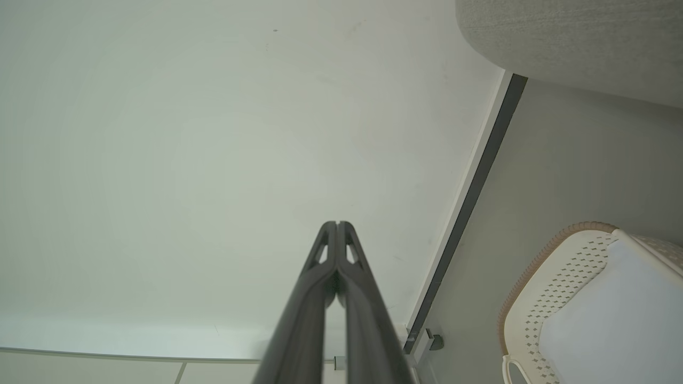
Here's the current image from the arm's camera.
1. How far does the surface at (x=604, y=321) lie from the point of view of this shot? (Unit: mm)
375
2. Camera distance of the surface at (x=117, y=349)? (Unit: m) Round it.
1.08
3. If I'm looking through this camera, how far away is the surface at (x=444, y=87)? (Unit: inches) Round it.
24
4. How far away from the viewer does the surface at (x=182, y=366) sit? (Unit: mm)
940
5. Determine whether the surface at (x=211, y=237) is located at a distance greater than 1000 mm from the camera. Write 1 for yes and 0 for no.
0
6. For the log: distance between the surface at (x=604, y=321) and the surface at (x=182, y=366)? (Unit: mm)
1202
